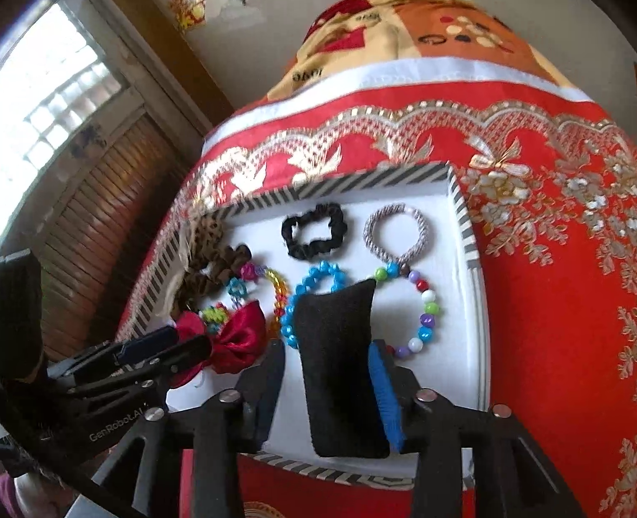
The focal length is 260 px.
Point (298, 365) — depth?
a: 0.178 m
b: 0.372 m
c: 0.085 m
=> a: 0.178 m
How far from point (179, 316) is point (520, 412)?
a: 0.304 m
b: 0.191 m
=> a: 0.304 m
Give me the range from the camera to point (528, 235).
a: 0.159 m
b: 0.318 m
=> a: 0.159 m
Point (349, 397) or point (179, 316), farther from camera?
a: point (179, 316)
b: point (349, 397)
=> a: point (179, 316)
If I'm looking through this camera, how far away is point (282, 363)?
a: 0.159 m
b: 0.107 m
=> b: 0.107 m
Let me know the depth of point (364, 217).
a: 0.231 m
b: 0.138 m
c: 0.083 m
=> a: 0.231 m
Please give distance of point (298, 365) from point (349, 397).
a: 0.061 m
b: 0.040 m
c: 0.027 m
=> a: 0.061 m
